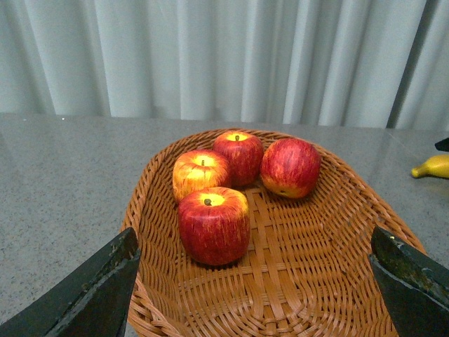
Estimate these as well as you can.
I need the approach-axis distance from the fingertips to the apples. Answer in m. 0.10 metres in the pointing direction.
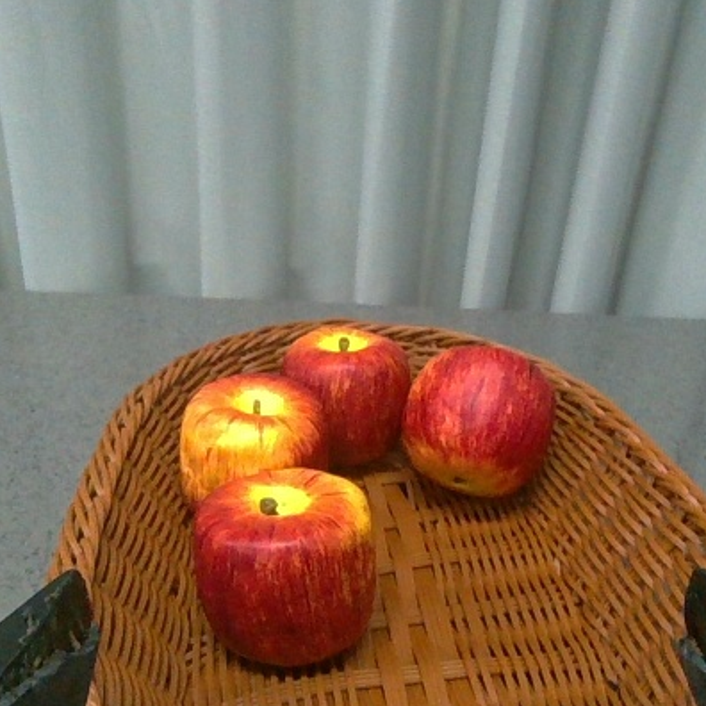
I need the approach-axis distance from the fingertips to the wicker basket located at (542,705). Answer in m. 0.09 metres in the pointing direction.
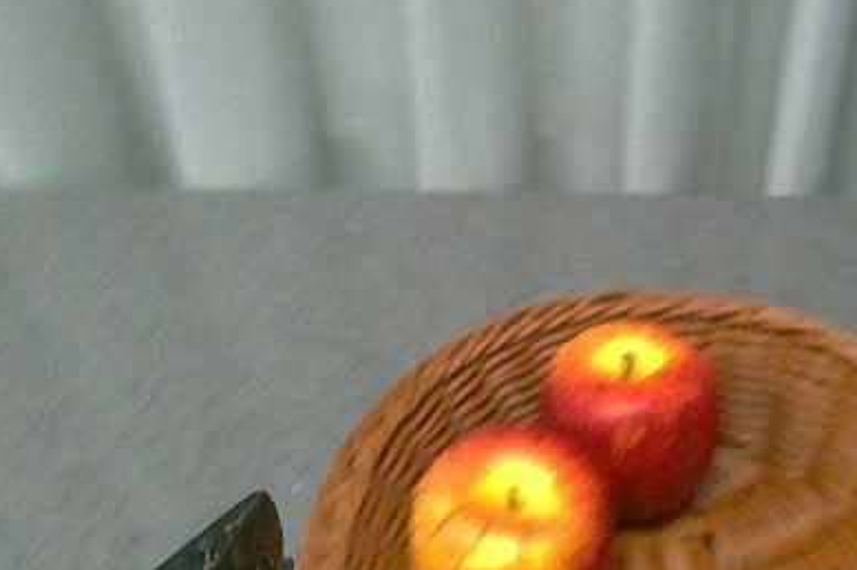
I need the approach-axis distance from the fingertips to the back basket apple. Answer in m. 0.17 metres in the pointing direction.
